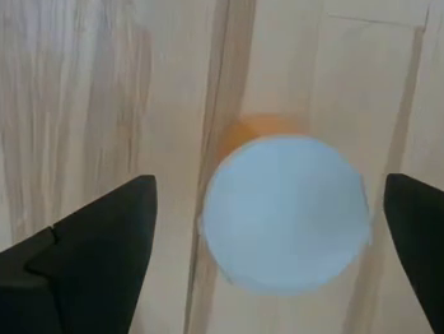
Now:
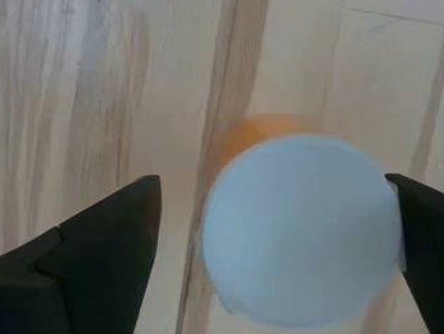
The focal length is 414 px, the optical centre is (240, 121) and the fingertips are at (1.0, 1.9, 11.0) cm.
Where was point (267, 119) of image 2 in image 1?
[259, 118]
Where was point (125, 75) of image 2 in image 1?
[131, 85]
